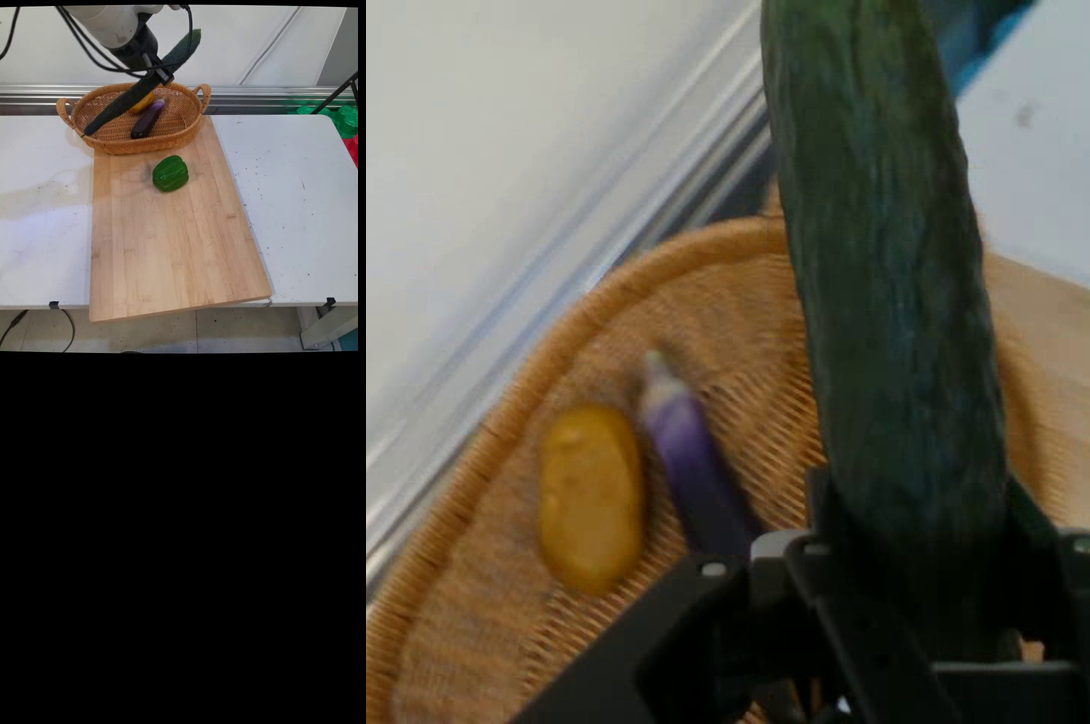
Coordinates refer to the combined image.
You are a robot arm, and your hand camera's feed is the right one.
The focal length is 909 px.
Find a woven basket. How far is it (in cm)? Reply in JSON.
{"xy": [460, 605], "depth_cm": 45.5}
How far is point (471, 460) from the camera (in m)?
0.44
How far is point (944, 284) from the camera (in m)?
0.14
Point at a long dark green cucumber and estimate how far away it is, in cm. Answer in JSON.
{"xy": [888, 289], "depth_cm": 13.9}
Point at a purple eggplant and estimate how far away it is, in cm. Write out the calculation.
Pixel: (692, 469)
Edge pixels: (664, 471), (716, 444)
Size in the image = √((716 - 664)² + (471 - 444)²) = 59 px
Actual size ≈ 2.9 cm
Depth = focal length × actual size / size in the image = 909 × 2.9 / 59 = 44.7 cm
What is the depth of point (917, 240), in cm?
13.7
